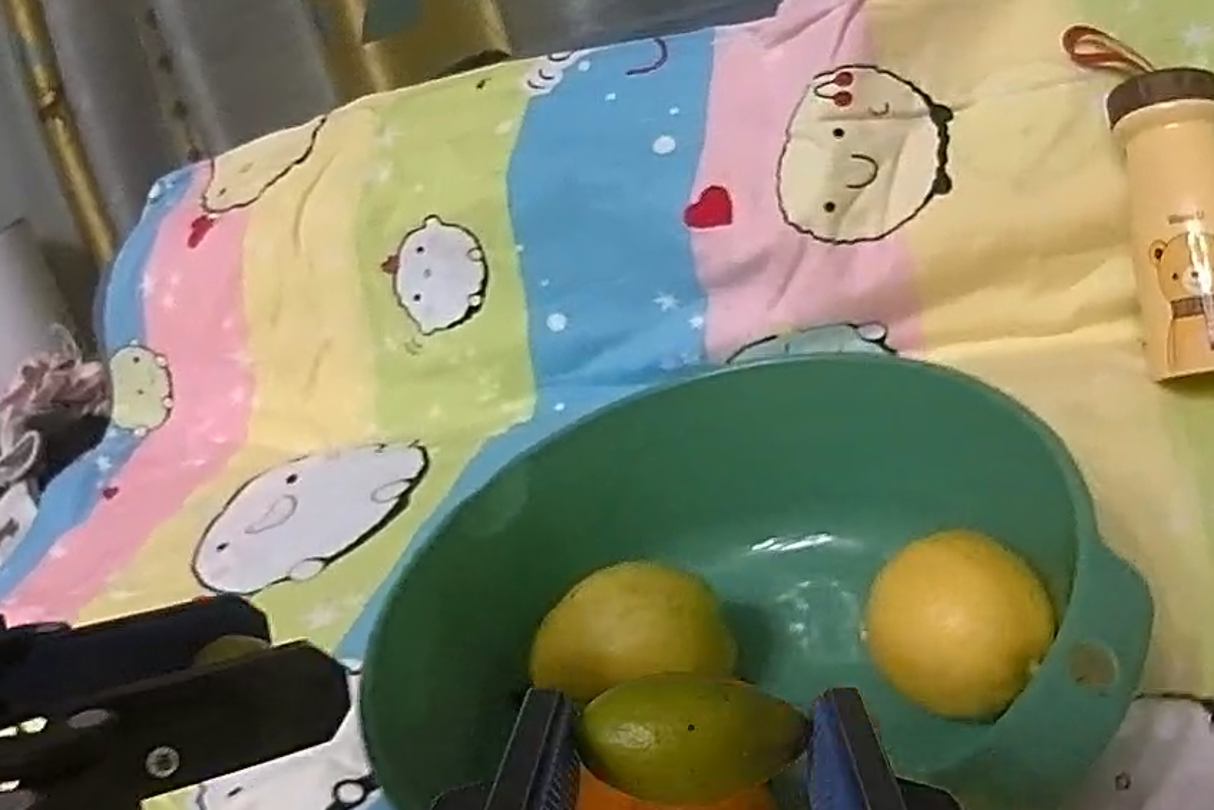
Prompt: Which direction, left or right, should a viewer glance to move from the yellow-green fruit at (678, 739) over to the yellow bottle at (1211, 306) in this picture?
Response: Right.

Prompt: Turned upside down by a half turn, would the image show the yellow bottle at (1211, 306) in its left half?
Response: Yes.

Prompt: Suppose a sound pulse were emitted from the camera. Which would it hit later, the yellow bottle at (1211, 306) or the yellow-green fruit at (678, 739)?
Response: The yellow bottle.

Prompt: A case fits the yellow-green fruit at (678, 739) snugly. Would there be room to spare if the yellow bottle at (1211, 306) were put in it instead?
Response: No.

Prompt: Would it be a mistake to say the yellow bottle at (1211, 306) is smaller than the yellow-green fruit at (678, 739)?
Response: Yes.

